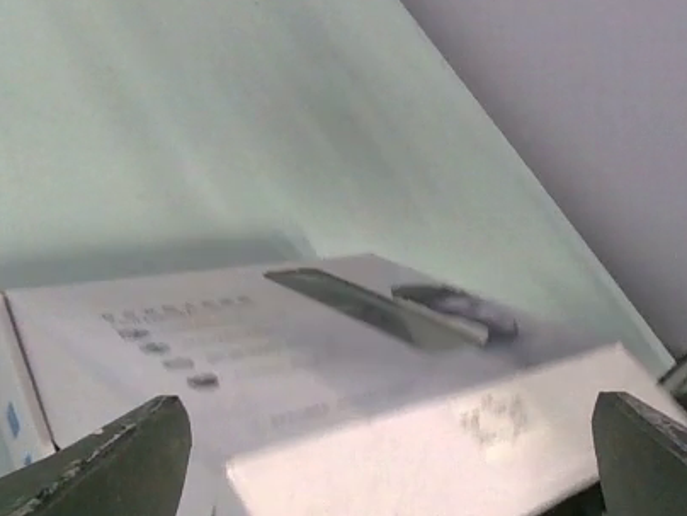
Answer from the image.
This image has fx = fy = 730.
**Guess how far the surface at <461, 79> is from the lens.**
About 39.2 in.

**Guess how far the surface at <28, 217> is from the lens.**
About 19.2 in.

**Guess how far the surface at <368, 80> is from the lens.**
About 32.1 in.

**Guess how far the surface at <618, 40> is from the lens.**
About 33.3 in.

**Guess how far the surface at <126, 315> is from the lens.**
About 14.4 in.

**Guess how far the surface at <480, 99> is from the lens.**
About 38.6 in.

